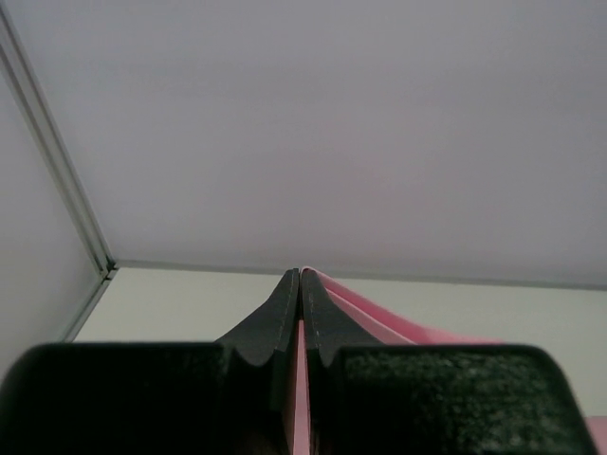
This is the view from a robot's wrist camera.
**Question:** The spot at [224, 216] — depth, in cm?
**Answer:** 72.4

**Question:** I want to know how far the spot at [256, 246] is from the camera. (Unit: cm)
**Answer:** 76.7

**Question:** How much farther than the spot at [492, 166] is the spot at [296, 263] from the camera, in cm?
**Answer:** 16.4

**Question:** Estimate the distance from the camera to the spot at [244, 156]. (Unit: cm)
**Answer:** 64.3

